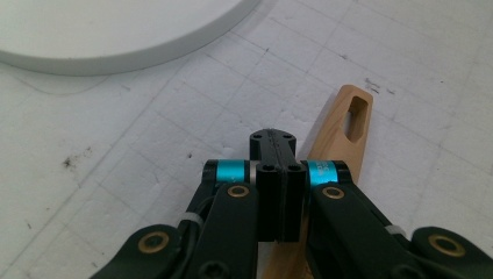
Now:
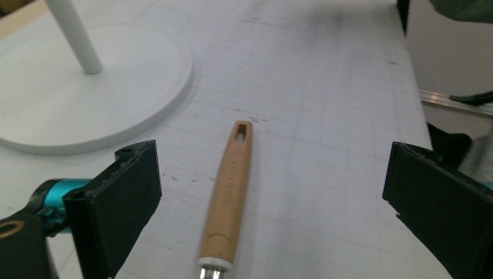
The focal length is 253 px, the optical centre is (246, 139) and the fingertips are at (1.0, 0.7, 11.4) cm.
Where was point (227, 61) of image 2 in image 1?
out of view
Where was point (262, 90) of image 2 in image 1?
[398, 27]
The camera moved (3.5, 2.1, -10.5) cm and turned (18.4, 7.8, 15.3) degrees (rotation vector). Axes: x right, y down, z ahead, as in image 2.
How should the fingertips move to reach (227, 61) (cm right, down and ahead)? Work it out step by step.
In image 1: out of view, so can't triangulate
Depth ≈ 30.3 cm
Right of the camera = (x - centre x) · depth / focal length = (227 - 246) · 30.3 / 253 = -2.3 cm
Down from the camera = (y - centre y) · depth / focal length = (61 - 139) · 30.3 / 253 = -9.3 cm
Offset = (right, down, depth) - fingertips = (-2.3, -9.3, 30.3) - (1.0, 0.7, 11.4) = (-3.3, -10.0, 18.9) cm
If I closed now, would that point be between the fingertips? no
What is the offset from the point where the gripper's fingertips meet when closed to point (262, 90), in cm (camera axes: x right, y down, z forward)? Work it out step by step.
In image 1: (398, 27)
Lens distortion: small
Without the rotation = (398, 27) rotated by (-18.4, -7.8, -15.3) degrees = (324, 92)
Parallax in x = 324 - 262 = 62 px
Pixels from centre = 324 - 246 = 78 px
Depth = (focal length · move right - pixels from centre · move ahead) / parallax = (253 · 3.5 - 78 · (-10.5)) / 62 = (885.5 - (-819)) / 62 = 1704.5 / 62 = 27.5 cm
Right of the camera = (x - centre x) · depth / focal length = (262 - 246) · 27.5 / 253 = 1.7 cm
Down from the camera = (y - centre y) · depth / focal length = (90 - 139) · 27.5 / 253 = -5.3 cm
Offset = (right, down, depth) - fingertips = (1.7, -5.3, 27.5) - (1.0, 0.7, 11.4) = (0.7, -6.0, 16.1) cm
If I closed now, would that point be between the fingertips? no
